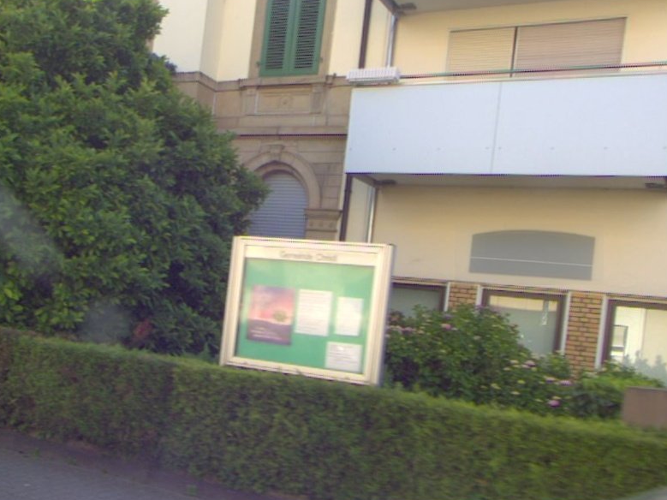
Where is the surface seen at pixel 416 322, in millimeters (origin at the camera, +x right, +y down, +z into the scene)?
(1053, 929, 11372)

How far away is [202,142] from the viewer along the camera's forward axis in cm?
942

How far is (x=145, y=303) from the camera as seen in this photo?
8899mm

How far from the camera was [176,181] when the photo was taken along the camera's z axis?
9804 millimetres

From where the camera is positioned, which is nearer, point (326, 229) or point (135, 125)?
point (135, 125)

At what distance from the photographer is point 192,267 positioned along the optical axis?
945cm

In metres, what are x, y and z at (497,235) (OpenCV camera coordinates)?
(2.38, -0.19, 13.26)

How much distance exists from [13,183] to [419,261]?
7375 mm

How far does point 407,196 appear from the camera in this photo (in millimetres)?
13919

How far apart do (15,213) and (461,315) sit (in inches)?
222

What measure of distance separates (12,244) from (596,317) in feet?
27.1

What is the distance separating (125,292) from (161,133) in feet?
5.88

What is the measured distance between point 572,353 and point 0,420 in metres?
8.31

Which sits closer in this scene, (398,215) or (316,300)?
(316,300)

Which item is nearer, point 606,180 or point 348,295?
point 348,295

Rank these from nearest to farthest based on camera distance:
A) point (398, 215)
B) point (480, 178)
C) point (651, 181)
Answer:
point (651, 181), point (480, 178), point (398, 215)

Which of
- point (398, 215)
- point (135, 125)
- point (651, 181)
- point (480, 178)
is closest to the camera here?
point (135, 125)

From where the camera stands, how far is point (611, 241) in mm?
12638

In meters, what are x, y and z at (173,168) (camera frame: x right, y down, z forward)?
(-1.77, -0.87, 9.22)

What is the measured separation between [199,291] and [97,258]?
6.29 ft

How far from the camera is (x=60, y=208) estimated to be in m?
7.84

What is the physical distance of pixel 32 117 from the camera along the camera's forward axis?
8.31m

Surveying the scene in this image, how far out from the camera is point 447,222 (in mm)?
13561
